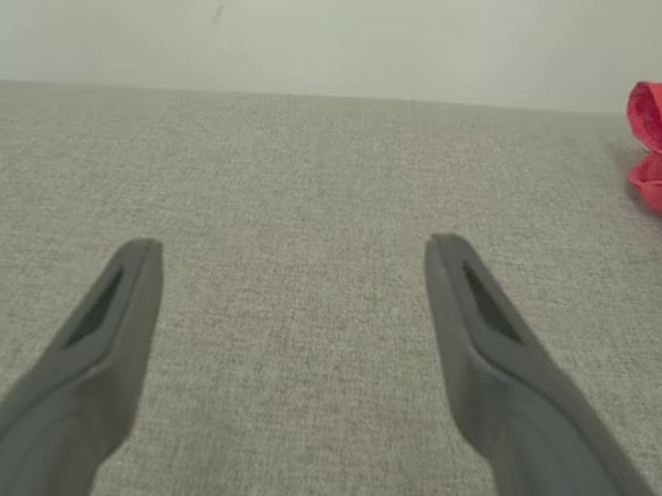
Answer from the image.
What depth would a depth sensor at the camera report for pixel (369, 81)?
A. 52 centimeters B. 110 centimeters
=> A. 52 centimeters
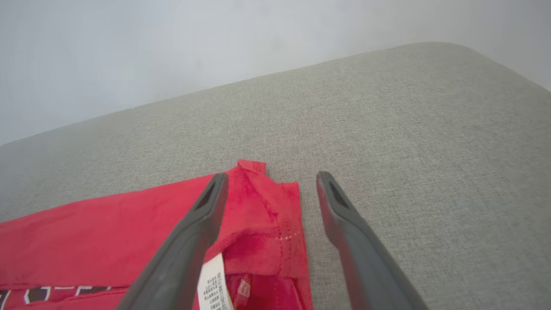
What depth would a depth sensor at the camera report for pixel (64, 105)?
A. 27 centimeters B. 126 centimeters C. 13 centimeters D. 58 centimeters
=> D. 58 centimeters
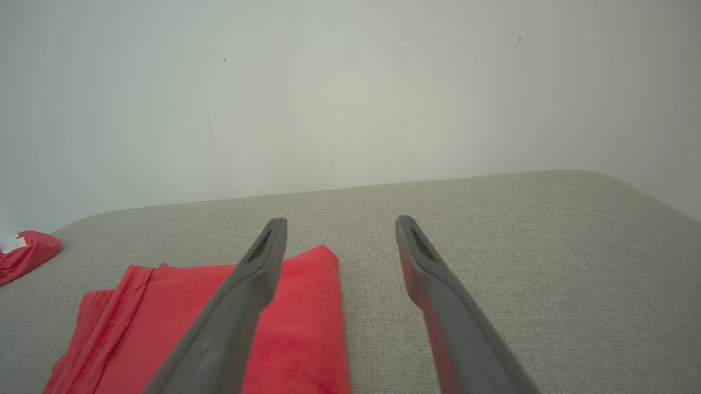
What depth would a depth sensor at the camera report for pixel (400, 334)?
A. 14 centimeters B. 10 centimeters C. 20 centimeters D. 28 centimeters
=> C. 20 centimeters
